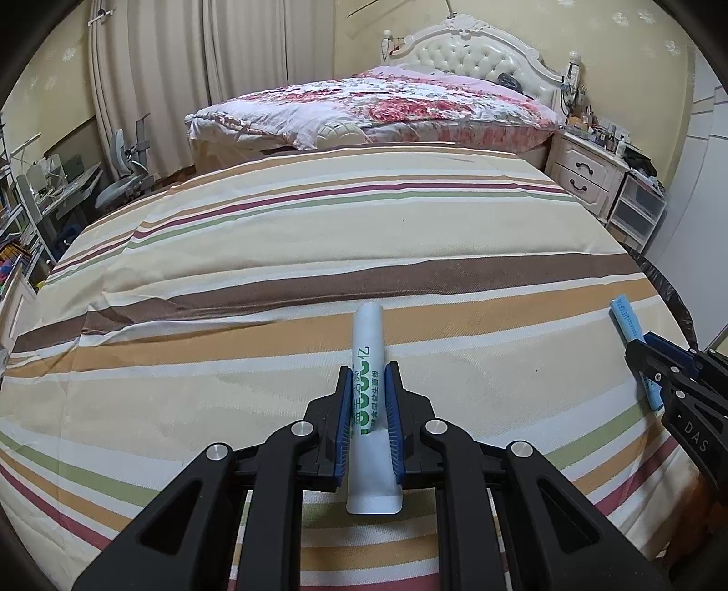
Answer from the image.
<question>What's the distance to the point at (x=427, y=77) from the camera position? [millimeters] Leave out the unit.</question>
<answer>1549</answer>
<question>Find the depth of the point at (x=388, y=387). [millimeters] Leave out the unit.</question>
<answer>101</answer>
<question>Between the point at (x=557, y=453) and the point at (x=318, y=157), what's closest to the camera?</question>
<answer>point at (x=557, y=453)</answer>
